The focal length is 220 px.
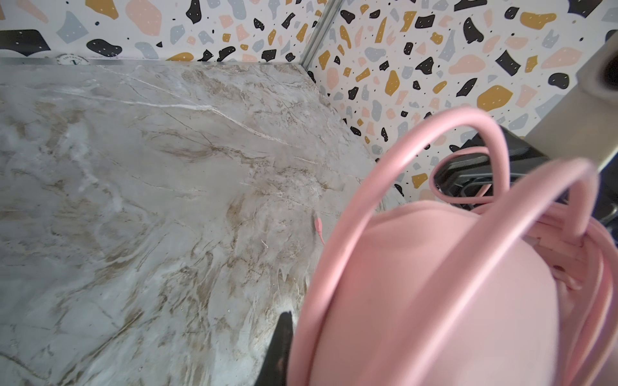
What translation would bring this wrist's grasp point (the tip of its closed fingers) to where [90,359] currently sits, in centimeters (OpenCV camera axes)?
(-21.9, 9.8, 12.7)

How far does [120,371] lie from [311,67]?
2.843 ft

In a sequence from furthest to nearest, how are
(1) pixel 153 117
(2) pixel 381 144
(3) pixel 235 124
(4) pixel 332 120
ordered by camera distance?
1. (2) pixel 381 144
2. (4) pixel 332 120
3. (3) pixel 235 124
4. (1) pixel 153 117

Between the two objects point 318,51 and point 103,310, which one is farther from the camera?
point 318,51

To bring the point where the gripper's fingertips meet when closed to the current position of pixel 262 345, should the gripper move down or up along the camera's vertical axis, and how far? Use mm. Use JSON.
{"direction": "down", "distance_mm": 137}

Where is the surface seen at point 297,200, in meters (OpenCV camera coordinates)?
(-0.015, -0.003, 0.459)

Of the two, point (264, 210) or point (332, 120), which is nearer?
point (264, 210)

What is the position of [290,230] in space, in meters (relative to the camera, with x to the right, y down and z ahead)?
(-0.029, 0.050, 0.415)

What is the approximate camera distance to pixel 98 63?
37.8 centimetres

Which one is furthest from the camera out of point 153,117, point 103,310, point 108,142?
point 153,117

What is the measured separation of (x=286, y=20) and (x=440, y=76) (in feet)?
1.455

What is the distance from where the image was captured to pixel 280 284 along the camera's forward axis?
0.359 metres

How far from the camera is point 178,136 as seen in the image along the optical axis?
38.4cm

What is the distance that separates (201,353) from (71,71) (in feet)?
1.447

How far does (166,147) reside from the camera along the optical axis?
362 millimetres

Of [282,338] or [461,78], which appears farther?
[461,78]

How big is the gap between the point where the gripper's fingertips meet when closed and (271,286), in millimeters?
271

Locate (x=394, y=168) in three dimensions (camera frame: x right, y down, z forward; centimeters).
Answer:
(2.6, -0.9, 6.2)

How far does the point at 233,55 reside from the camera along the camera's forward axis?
0.576 meters

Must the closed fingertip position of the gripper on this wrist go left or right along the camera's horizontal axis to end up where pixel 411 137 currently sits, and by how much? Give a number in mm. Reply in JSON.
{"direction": "right", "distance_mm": 32}

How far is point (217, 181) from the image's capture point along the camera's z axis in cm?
38.2

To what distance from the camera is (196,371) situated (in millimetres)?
258

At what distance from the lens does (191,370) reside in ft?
0.841

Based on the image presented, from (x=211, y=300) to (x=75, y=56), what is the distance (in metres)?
0.445

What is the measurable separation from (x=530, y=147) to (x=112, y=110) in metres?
0.521

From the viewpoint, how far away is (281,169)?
0.473 meters

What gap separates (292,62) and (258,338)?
773 millimetres
